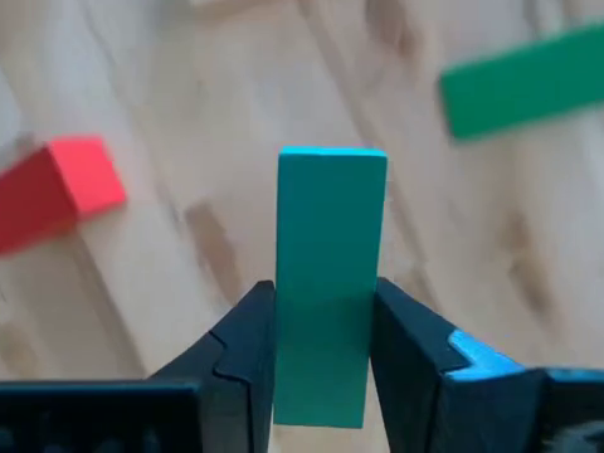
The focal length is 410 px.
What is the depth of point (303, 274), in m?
0.097
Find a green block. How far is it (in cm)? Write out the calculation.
Location: (534, 78)
Edge pixels: (524, 45), (544, 117)
Span in the image = sqrt((544 - 524)^2 + (117 - 45)^2) = 75 px
True span: about 2.8 cm
Depth = focal length * true span / span in the image = 410 * 2.8 / 75 = 15.3 cm
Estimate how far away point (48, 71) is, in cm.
17.0
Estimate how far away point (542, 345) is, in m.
0.180
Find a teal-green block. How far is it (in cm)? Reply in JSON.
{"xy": [330, 277], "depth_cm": 9.7}
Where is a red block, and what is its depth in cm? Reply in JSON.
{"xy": [48, 193], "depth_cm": 15.5}
